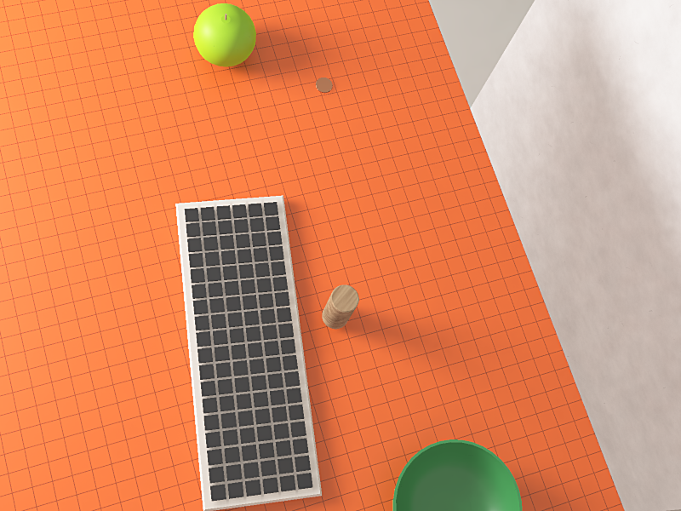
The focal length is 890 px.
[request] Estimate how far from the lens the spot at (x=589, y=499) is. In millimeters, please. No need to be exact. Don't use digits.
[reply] One thousand forty-one millimetres
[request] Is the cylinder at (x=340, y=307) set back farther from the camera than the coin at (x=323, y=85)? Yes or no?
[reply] No
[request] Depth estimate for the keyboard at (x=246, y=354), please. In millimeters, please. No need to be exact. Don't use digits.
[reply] One thousand twenty-two millimetres
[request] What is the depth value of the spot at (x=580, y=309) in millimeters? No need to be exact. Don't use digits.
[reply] One thousand seven hundred fifty-eight millimetres
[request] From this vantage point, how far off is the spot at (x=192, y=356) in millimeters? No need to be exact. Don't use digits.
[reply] One thousand twelve millimetres
